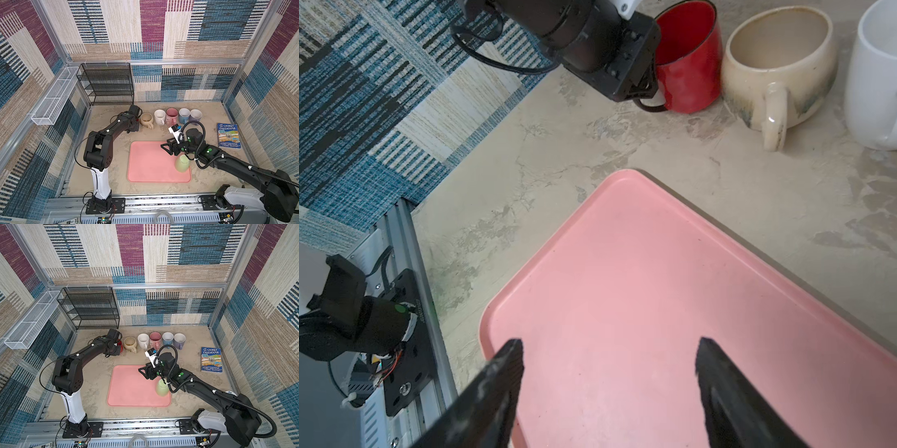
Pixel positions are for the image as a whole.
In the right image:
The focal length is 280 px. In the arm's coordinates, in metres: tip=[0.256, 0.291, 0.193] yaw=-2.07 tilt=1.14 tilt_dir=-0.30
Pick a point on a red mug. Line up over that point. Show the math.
Red mug: pixel (689, 55)
Going straight down, the gripper lands at: (694, 389)
Error right in the image ≈ 0.061 m
Error up in the image ≈ 0.264 m
Image right, in the arm's axes = (cos(yaw), sin(yaw)) = (cos(-2.07), sin(-2.07)) = (-0.479, -0.878)
Image up, in the arm's axes = (-sin(yaw), cos(yaw)) = (0.878, -0.479)
Move = error right × image right + error up × image up = 0.061 × (-0.479, -0.878) + 0.264 × (0.878, -0.479) = (0.203, -0.180) m
Goal = tip + move = (0.256, 0.291) + (0.203, -0.180) = (0.459, 0.111) m
Distance to move = √(0.203² + (-0.180)²) = 0.271 m
Already lined up (within 0.02 m)? 0.271 ≥ 0.02, so no
